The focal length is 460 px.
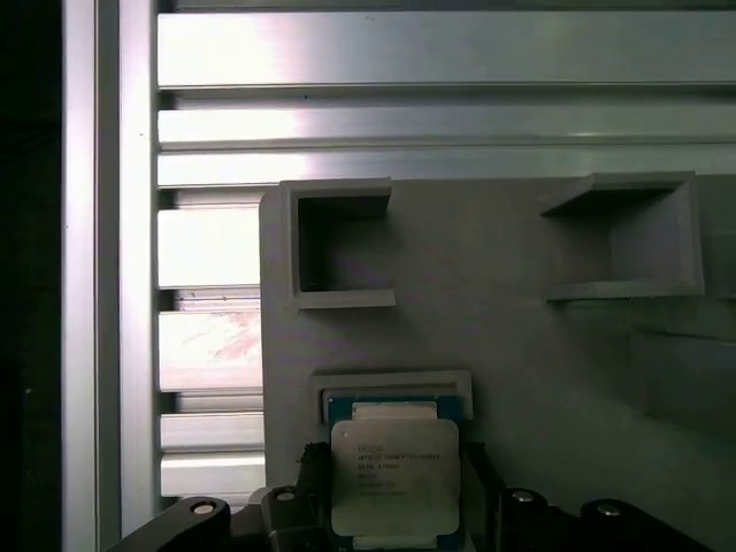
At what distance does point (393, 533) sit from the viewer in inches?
5.87

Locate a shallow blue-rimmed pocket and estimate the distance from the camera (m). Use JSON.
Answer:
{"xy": [397, 400], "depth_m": 0.156}

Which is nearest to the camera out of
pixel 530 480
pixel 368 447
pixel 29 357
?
pixel 368 447

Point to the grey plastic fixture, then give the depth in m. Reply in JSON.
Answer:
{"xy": [495, 299], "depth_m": 0.174}

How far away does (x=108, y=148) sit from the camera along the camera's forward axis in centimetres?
17.8

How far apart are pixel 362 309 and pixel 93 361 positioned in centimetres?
10.6

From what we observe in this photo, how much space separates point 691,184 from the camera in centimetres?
13.8

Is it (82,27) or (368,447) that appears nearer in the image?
(368,447)

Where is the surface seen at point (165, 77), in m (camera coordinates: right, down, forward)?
(-0.080, -0.081, 0.180)

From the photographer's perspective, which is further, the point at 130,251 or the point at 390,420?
the point at 130,251

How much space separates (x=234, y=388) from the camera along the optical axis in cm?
17.6

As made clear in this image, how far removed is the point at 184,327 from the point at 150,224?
0.042 meters

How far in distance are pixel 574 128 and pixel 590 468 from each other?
0.135 meters

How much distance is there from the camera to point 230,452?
0.176 metres

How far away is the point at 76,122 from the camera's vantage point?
0.177 m

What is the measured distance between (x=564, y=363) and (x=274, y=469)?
0.116 m

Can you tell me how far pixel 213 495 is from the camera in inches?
6.81

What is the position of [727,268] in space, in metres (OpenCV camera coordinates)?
(0.139, -0.005, 0.173)

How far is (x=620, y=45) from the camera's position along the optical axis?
18.5cm

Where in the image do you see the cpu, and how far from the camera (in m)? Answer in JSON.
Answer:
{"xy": [393, 474], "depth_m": 0.148}
